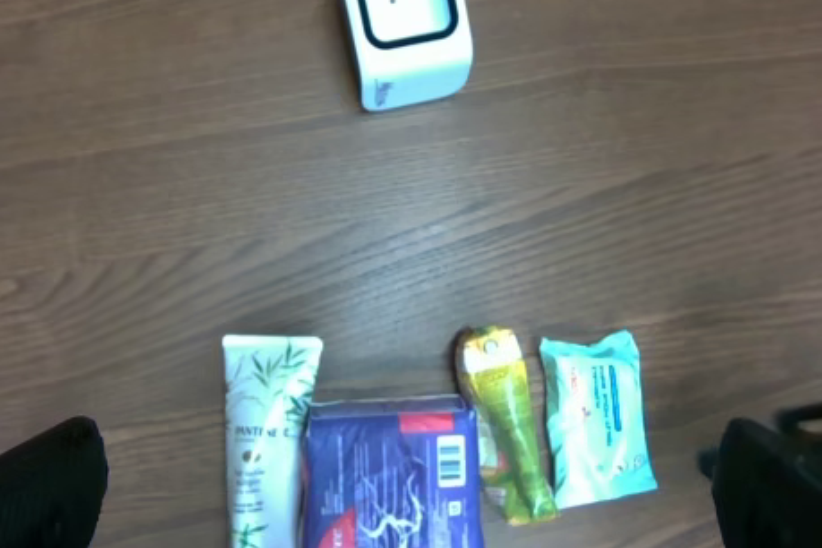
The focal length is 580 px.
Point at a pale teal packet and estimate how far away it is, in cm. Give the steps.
Position in the image: (595, 403)
Opposite edges: (588, 346), (607, 499)
Size in the image = sqrt((607 - 588)^2 + (499 - 346)^2) = 154 px
Physical size: about 11.5 cm
Distance from the camera = focal length * physical size / size in the image = 580 * 11.5 / 154 = 43.3 cm
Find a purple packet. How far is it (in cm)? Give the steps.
Position in the image: (391, 448)
Opposite edges: (307, 480), (479, 480)
Size in the image = 479 - 307 = 172 px
Physical size: about 11.7 cm
Distance from the camera = focal length * physical size / size in the image = 580 * 11.7 / 172 = 39.5 cm
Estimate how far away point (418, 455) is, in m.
0.393
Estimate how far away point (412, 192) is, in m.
0.482
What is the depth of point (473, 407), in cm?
41.4
